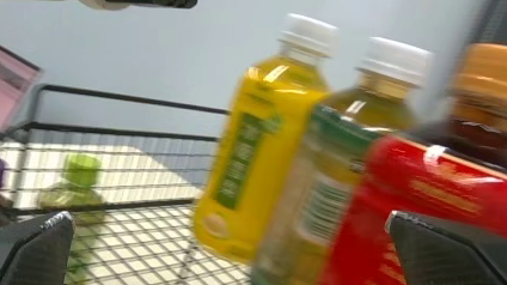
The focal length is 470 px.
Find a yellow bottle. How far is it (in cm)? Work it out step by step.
Pixel: (276, 96)
Endpoints: (211, 249), (315, 20)
Span in pixels = sqrt((315 - 211)**2 + (249 - 20)**2) = 252 px
Real span ~ 14.2 cm
Distance from the camera = focal length * real span / span in pixels = 470 * 14.2 / 252 = 26.5 cm
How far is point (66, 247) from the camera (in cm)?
9.5
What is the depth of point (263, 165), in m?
0.262
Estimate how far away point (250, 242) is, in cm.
27.4
